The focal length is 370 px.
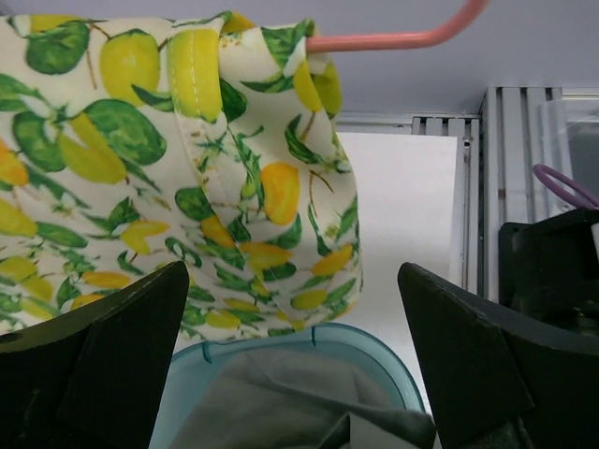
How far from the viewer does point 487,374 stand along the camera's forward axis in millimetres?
85

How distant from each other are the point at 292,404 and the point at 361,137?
0.363m

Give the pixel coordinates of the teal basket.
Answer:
(312, 332)

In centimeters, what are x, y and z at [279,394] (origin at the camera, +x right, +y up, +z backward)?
(-1.6, -12.4, -27.1)

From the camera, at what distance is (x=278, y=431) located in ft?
0.829

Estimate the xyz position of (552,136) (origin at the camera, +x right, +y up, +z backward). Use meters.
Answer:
(0.310, 0.113, -0.445)

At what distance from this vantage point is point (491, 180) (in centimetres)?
43.4

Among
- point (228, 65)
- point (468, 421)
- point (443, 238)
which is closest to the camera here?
point (468, 421)

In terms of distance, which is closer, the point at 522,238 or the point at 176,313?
the point at 176,313

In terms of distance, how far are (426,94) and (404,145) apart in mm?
99

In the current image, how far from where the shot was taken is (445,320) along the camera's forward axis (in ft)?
0.355

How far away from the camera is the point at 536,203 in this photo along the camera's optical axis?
41.0 cm

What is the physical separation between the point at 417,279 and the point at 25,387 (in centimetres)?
11.6

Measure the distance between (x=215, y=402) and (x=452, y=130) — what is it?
0.444 meters

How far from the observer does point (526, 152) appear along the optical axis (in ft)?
1.466

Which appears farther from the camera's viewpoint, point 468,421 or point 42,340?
point 468,421

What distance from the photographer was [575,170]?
42.2cm

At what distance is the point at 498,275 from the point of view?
1.252ft
